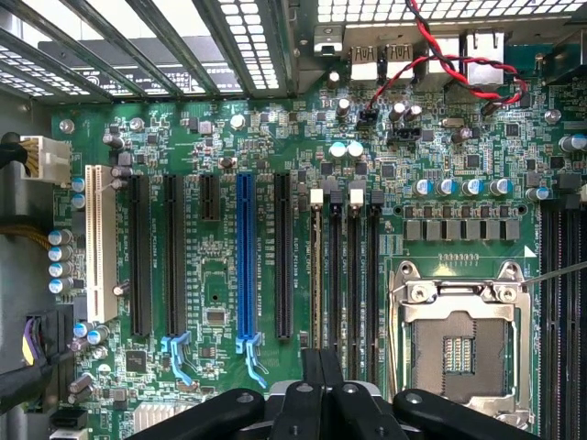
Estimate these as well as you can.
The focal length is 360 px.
the spot at pixel 138,143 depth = 209 mm
depth reading for the spot at pixel 459,66 = 174 mm
distance camera to the spot at pixel 249,128 = 206 mm
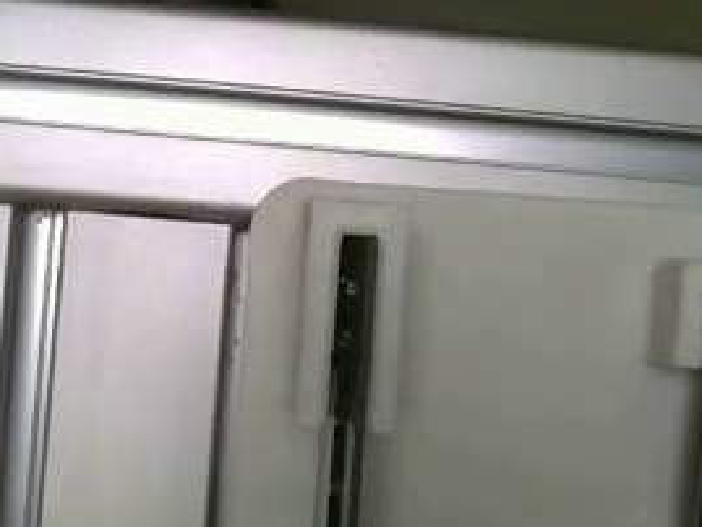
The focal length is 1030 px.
the spot at pixel 32,335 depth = 179 mm
depth reading for the spot at pixel 497,27 = 1038 mm
distance camera to the spot at pixel 562,238 = 177 mm
